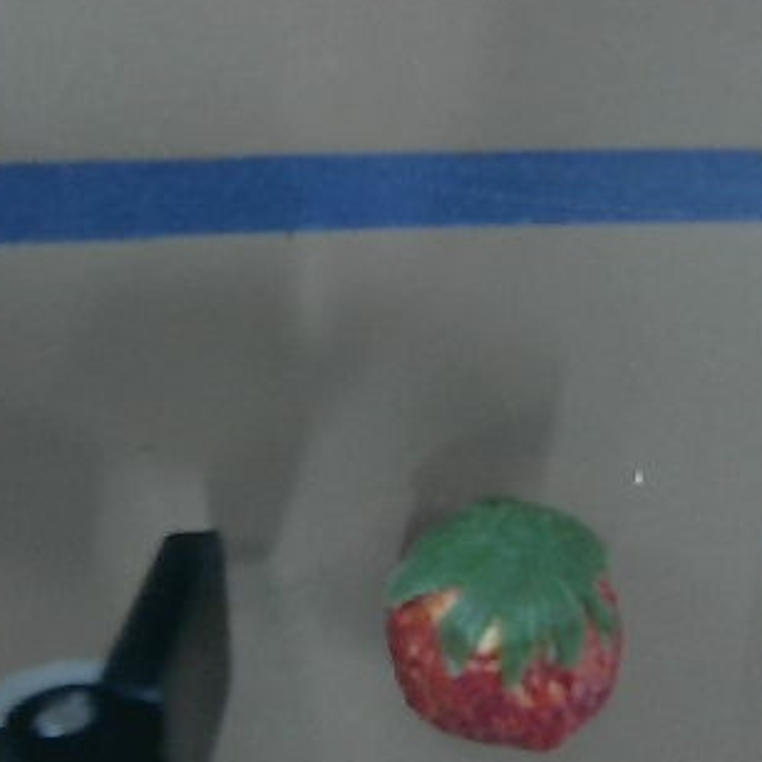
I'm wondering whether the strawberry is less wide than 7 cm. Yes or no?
yes

